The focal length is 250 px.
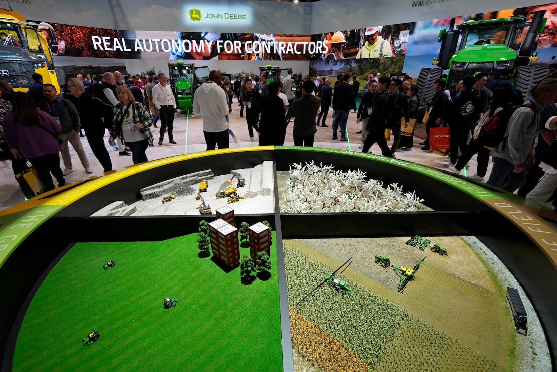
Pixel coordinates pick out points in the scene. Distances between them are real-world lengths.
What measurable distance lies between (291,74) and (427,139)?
241 inches

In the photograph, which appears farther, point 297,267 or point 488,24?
point 488,24

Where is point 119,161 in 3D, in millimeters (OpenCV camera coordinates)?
(-3422, -524, 5266)

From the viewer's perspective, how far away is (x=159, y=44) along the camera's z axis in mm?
12898

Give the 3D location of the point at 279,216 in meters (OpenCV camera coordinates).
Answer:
(0.01, 0.28, 2.27)

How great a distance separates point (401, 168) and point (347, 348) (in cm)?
256

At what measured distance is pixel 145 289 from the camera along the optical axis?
1.69m

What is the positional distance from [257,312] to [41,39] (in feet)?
35.8

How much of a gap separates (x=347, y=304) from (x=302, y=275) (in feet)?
1.34

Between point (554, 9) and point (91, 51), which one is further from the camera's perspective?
point (91, 51)

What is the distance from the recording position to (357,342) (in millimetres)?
1486

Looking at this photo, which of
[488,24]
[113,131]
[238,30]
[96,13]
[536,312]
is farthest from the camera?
[238,30]

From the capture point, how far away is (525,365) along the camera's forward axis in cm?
137

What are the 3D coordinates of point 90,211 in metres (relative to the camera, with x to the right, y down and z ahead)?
(-1.90, 0.26, 2.48)

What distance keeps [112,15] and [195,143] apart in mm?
10018

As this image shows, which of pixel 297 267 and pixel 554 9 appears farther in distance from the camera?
pixel 554 9

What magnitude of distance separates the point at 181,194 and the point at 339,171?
235cm

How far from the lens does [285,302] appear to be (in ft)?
4.67

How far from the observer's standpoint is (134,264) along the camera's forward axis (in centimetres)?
192

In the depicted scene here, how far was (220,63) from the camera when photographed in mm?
14492

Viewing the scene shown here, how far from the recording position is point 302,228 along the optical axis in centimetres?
241

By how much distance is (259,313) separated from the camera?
4.85 feet

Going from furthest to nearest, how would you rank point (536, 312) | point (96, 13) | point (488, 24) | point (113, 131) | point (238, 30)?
point (238, 30) → point (96, 13) → point (488, 24) → point (113, 131) → point (536, 312)
